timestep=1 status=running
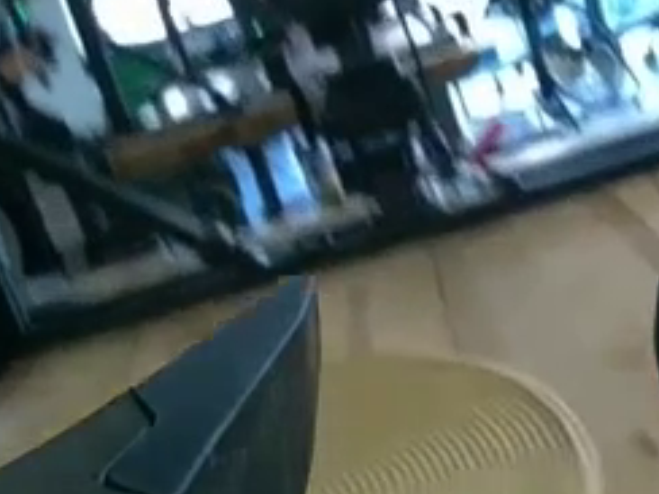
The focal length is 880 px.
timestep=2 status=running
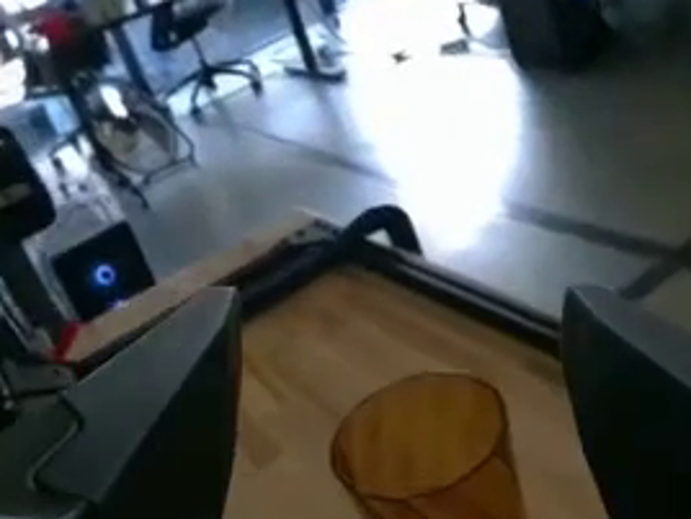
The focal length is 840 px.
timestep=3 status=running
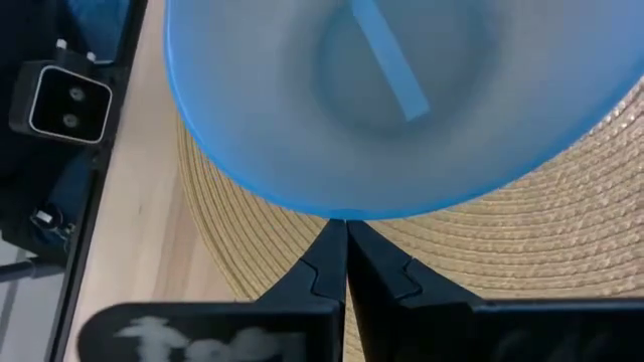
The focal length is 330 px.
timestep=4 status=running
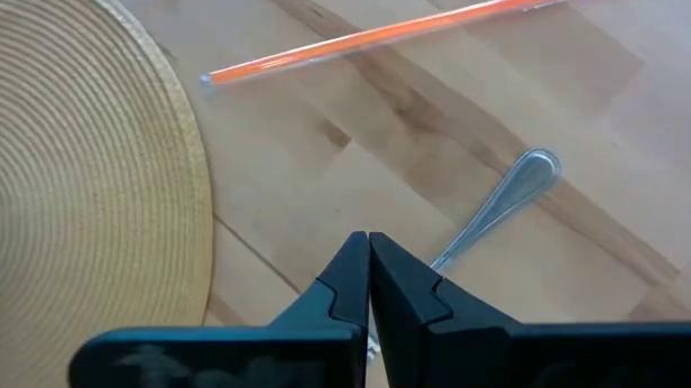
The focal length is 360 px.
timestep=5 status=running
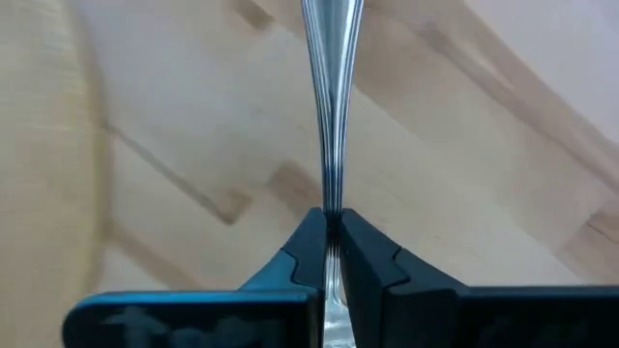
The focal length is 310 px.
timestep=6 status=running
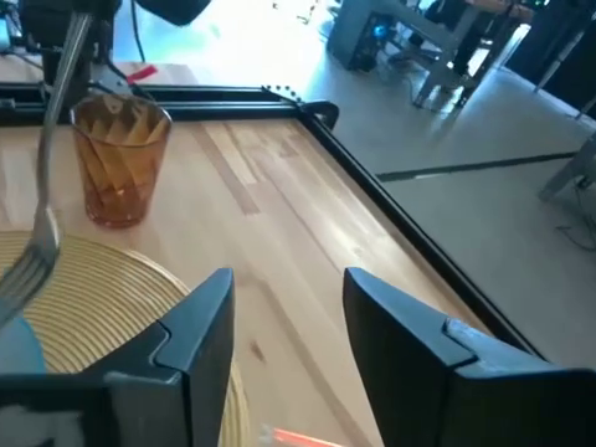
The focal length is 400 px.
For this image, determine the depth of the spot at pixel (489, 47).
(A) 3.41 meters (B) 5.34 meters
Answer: (A)
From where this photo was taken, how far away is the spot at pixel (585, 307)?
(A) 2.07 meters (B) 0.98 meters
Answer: (A)
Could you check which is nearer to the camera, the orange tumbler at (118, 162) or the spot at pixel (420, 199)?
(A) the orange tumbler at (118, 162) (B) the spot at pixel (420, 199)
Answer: (A)
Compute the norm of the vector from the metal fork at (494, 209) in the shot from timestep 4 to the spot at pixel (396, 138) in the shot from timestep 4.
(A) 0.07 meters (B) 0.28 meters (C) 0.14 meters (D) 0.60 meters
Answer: (A)
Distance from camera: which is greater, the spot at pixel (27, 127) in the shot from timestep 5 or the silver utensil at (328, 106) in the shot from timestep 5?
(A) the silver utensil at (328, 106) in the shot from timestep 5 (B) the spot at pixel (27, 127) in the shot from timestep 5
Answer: (B)
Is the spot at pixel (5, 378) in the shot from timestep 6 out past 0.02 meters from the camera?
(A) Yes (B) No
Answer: (A)
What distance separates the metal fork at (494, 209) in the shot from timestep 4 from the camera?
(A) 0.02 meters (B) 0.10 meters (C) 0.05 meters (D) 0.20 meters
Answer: (D)
